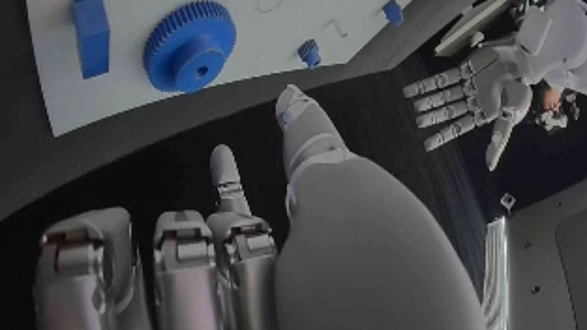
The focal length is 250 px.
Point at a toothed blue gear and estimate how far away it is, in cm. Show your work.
Pixel: (194, 42)
Edges: (153, 83), (226, 10)
Span in pixels = √((226 − 153)² + (83 − 10)²) = 103 px
True span ≈ 5.8 cm
Distance from the camera = focal length × true span ÷ span in pixels = 250 × 5.8 ÷ 103 = 14.1 cm
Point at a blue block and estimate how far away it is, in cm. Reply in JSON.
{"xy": [90, 19], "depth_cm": 7.0}
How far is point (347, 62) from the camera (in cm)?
43.1
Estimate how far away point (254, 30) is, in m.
0.182
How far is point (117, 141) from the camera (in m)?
0.190
